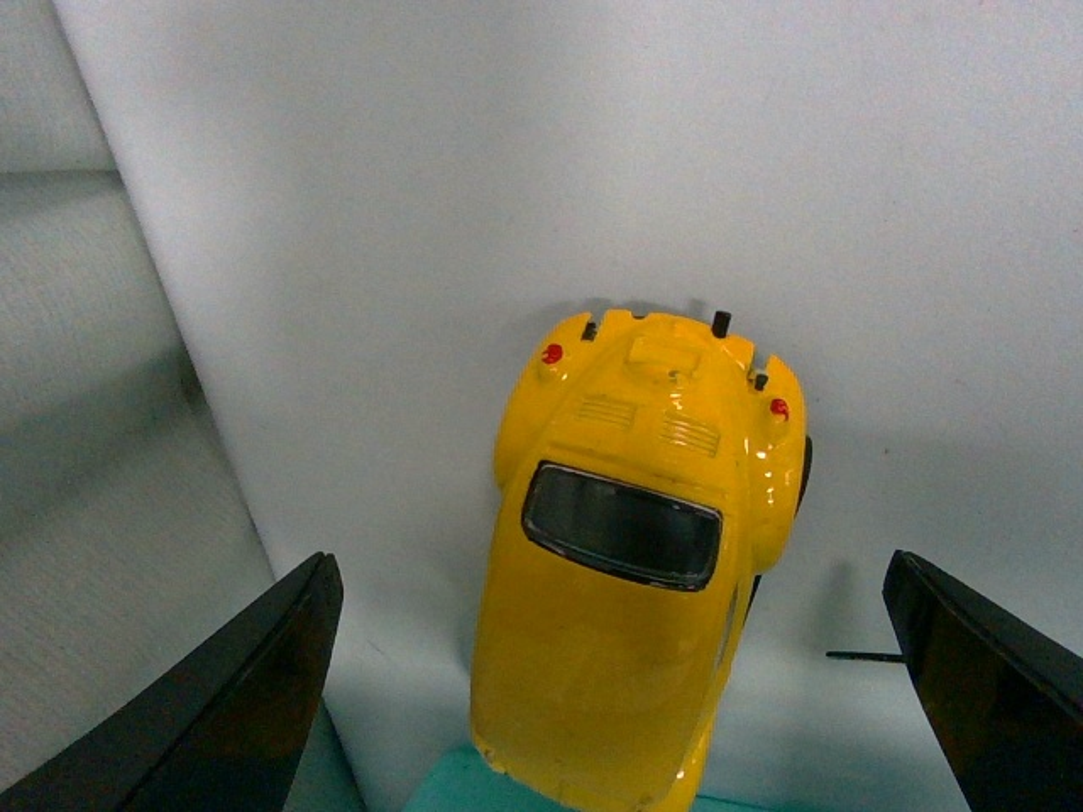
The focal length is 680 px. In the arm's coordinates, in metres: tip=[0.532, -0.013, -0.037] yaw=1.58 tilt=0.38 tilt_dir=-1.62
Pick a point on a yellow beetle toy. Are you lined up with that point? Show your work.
Yellow beetle toy: at (635, 560)
Going straight down, the gripper lands at: (600, 557)
Offset right in the image ≈ 0.007 m
Offset up in the image ≈ 0.010 m
Image right, in the arm's axes = (cos(yaw), sin(yaw)) = (cos(1.58), sin(1.58)) = (-0.009, 1.000)
Image up, in the arm's axes = (-sin(yaw), cos(yaw)) = (-1.000, -0.009)
Move = offset right · image right + offset up · image up = 0.007 · (-0.009, 1.000) + 0.010 · (-1.000, -0.009) = (-0.010, 0.007) m
Goal = tip + move = (0.532, -0.013) + (-0.010, 0.007) = (0.522, -0.006) m
Distance to move = √((-0.010)² + 0.007²) = 0.012 m
Lined up (within 0.02 m)? 0.012 < 0.02, so yes
